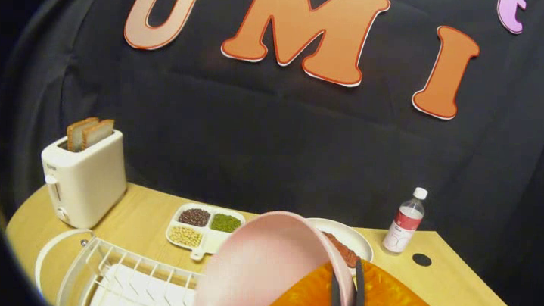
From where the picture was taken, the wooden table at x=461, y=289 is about 324 millimeters away.
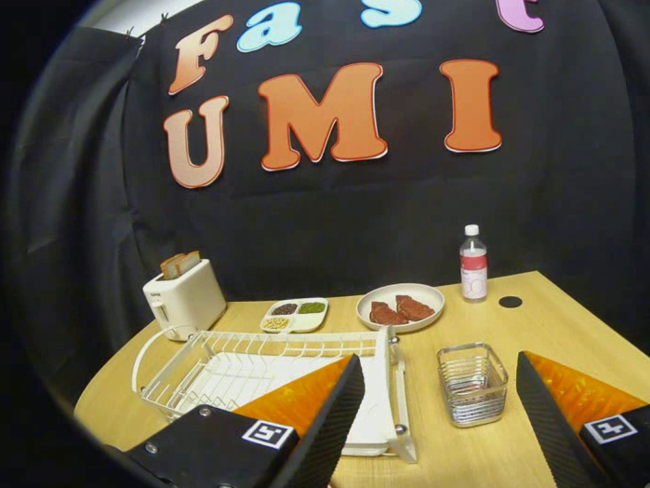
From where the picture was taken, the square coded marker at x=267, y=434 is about 78 millimeters away.
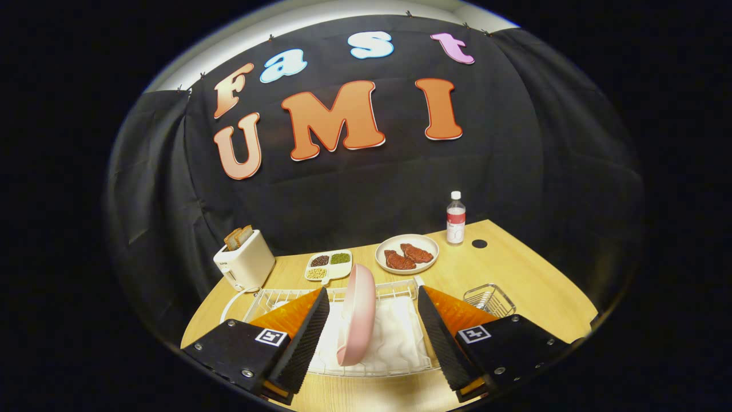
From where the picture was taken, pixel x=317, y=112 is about 542 millimeters away.
